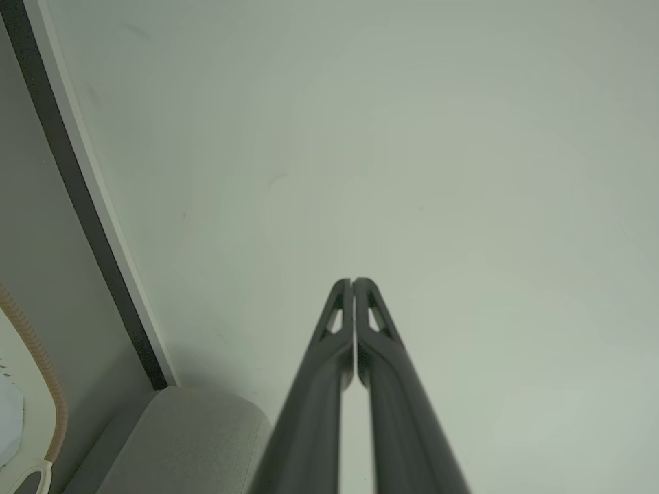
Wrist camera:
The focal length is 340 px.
Taking depth into account, the spot at pixel (403,262) and the spot at pixel (421,220) are 9.0 cm apart.
Of the spot at pixel (222,388) and the spot at pixel (314,226), the more remote from the camera is the spot at pixel (222,388).
The segment joining the spot at pixel (222,388) and the spot at pixel (314,226) has a length of 53.1 cm.
The spot at pixel (6,140) has a depth from the camera of 49.6 cm.
Along the camera's viewing axis, the spot at pixel (105,457) is 57.3 cm out.
In this image, the depth of the spot at pixel (228,273) is roughly 67.3 cm.
